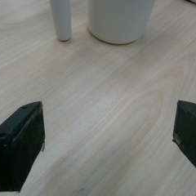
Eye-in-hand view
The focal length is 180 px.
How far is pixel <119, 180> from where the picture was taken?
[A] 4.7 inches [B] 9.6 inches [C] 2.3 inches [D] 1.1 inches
A
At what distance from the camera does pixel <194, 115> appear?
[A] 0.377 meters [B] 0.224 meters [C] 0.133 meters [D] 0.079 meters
D
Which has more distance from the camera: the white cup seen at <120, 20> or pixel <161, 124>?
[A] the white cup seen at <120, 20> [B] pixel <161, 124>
A
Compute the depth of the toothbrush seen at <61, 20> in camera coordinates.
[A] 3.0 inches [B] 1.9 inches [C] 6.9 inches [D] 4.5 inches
C
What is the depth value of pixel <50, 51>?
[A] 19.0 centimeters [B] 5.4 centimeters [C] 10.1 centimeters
A
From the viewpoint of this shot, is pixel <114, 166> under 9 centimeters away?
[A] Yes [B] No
B
